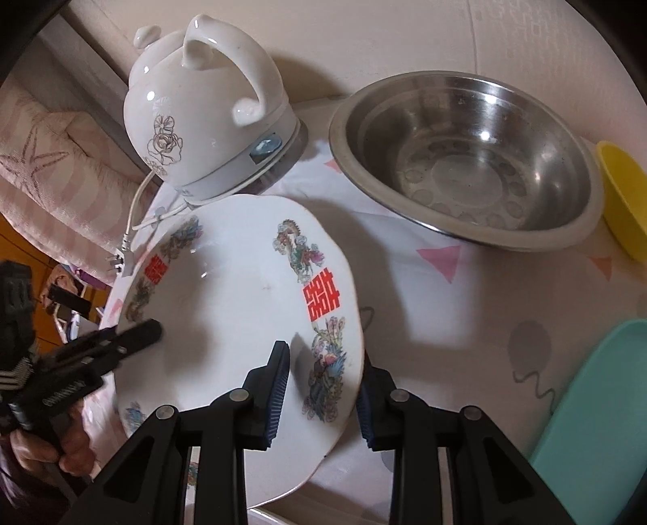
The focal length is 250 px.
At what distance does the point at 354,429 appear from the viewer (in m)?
0.108

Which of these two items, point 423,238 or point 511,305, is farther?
point 423,238

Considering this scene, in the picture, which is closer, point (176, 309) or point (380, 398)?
point (380, 398)

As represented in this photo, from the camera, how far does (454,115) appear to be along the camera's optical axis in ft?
0.455

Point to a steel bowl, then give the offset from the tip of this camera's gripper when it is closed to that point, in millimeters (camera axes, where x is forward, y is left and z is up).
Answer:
[465,162], offset (18, -108, 125)

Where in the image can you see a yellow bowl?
[623, 202]

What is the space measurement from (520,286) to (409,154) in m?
0.121

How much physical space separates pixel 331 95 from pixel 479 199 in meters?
0.212

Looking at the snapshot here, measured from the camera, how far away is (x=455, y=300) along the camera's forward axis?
11.6 cm

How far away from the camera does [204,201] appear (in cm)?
20.4

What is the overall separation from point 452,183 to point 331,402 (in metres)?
0.154

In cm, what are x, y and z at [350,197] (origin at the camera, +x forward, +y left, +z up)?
(16.4, -2.2, 5.7)

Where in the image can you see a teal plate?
(599, 404)

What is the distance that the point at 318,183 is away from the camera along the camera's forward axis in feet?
0.593

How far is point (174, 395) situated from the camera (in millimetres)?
141

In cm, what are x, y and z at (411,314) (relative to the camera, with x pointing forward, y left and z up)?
(12.1, -4.8, -1.8)

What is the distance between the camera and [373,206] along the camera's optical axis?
0.508ft

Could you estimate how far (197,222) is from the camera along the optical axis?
167 millimetres

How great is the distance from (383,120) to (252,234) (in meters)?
0.121
